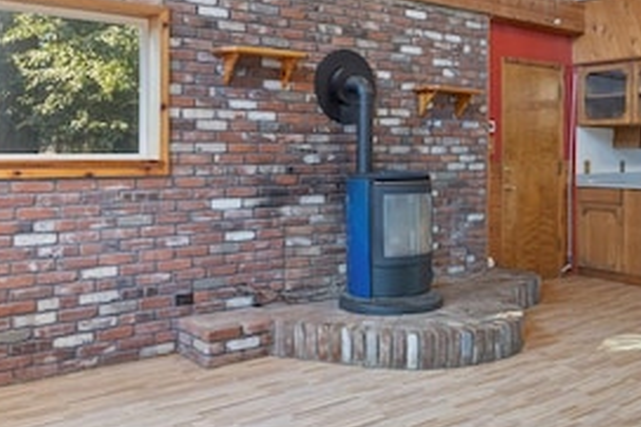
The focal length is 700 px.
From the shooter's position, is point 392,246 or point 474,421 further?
point 392,246

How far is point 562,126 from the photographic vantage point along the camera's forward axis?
651 centimetres

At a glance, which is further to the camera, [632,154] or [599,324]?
[632,154]

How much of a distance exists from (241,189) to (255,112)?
1.70 ft

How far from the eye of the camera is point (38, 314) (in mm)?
4044

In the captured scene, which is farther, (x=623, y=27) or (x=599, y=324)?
(x=623, y=27)

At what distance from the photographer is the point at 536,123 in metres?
6.30

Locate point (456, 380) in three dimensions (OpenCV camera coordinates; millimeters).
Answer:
(735, 877, 3726)

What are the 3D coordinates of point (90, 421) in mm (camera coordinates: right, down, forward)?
(-1005, 917, 3446)

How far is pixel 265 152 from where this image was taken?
4.70 metres

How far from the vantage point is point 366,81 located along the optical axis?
436cm

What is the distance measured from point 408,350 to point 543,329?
128 cm

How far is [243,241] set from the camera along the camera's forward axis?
4656mm

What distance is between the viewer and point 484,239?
590cm

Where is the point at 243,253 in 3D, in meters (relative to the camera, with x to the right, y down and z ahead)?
(-0.47, 0.24, 4.67)

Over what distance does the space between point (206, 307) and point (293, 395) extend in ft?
3.65

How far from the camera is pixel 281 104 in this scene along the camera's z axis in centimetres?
475

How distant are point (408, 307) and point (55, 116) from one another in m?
2.32

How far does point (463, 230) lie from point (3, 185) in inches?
134

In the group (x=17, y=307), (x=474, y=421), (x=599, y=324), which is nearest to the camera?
(x=474, y=421)

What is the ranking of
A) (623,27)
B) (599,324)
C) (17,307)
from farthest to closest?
(623,27) > (599,324) > (17,307)

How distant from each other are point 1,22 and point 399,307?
8.96 feet

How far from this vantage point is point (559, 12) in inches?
243
